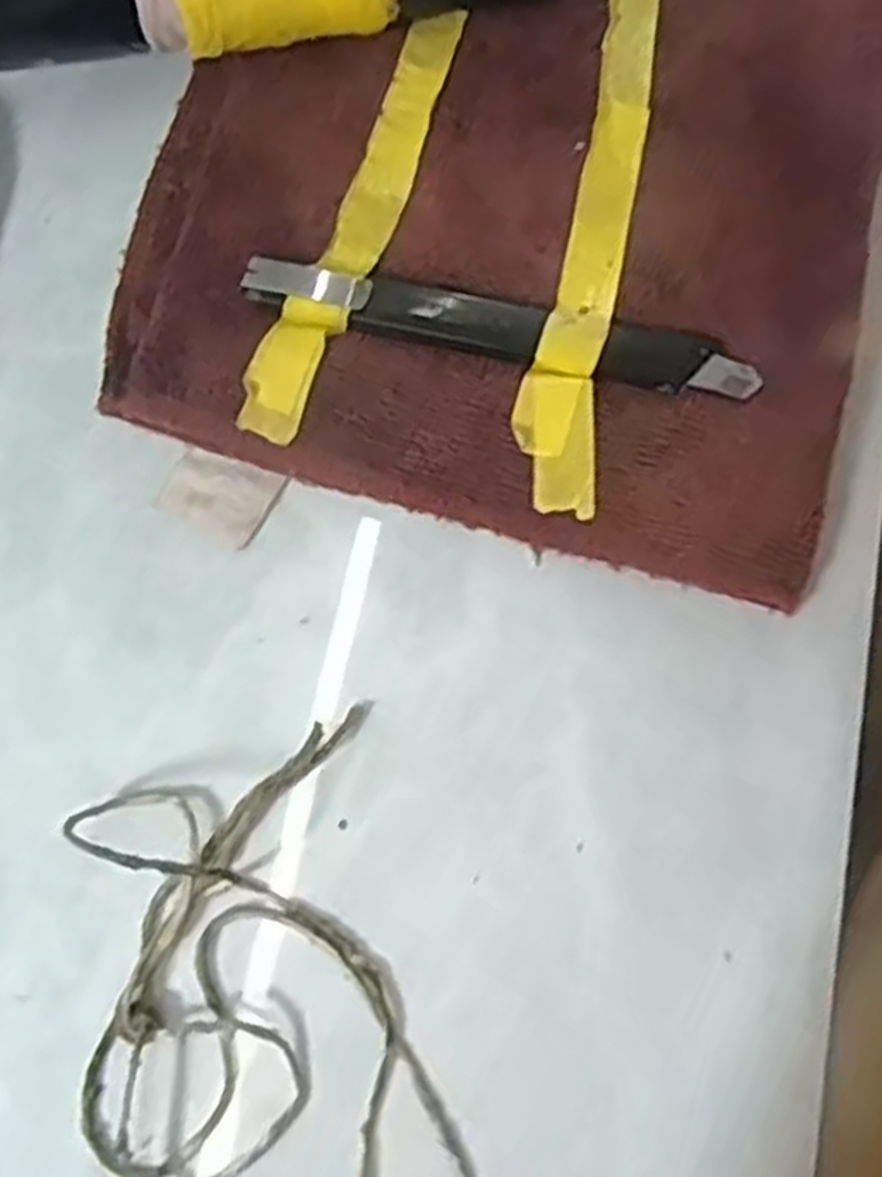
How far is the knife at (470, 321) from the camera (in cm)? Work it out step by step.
Opposite edges: (243, 278), (762, 380)
Physical size across the line of sight ≈ 14.4 cm
Size in pixels = sqrt((762 - 243)^2 + (380 - 278)^2) = 529 px
Focal length ≈ 1030 px
Depth = focal length * physical size / size in pixels = 1030 * 14.4 / 529 = 28.0 cm
